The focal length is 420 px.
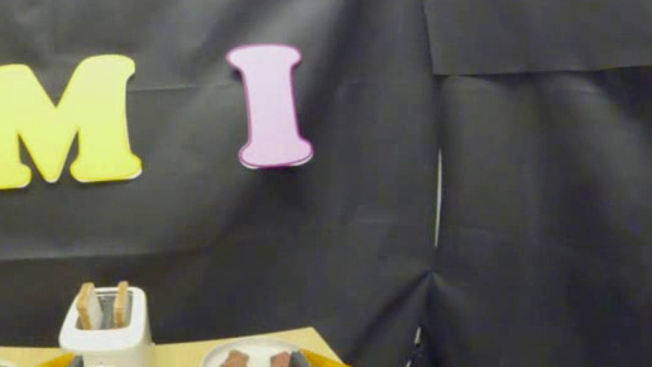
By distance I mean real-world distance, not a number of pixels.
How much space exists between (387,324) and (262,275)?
42.1cm

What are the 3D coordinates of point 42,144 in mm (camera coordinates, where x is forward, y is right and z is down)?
(683, -572, -101)

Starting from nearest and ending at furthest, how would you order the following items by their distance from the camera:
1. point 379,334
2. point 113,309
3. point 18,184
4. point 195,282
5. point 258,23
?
1. point 113,309
2. point 18,184
3. point 195,282
4. point 258,23
5. point 379,334

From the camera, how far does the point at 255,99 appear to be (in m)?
0.889

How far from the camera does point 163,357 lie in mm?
644

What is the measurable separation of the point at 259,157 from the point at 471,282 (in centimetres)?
65.5

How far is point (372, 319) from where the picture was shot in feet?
3.368

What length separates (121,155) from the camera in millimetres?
764

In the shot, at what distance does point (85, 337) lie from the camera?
44.2cm

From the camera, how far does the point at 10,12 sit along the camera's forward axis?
0.625 m

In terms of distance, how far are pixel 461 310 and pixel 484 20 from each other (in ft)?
2.816

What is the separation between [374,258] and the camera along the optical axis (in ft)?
3.361

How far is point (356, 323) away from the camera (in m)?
1.010

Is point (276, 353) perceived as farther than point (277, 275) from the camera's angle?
No

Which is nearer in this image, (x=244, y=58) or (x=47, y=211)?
(x=47, y=211)

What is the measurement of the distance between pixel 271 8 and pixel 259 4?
0.030 meters

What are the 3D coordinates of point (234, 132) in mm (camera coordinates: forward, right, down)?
(864, -196, -127)

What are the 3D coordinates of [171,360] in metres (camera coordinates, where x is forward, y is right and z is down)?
(0.640, -0.261, 0.370)

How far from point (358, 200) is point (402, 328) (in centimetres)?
44.6

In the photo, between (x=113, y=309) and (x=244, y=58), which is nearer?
(x=113, y=309)

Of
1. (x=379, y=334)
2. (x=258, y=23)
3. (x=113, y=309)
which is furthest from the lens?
(x=379, y=334)

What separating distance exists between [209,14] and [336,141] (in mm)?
453

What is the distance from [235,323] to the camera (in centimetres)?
86.9
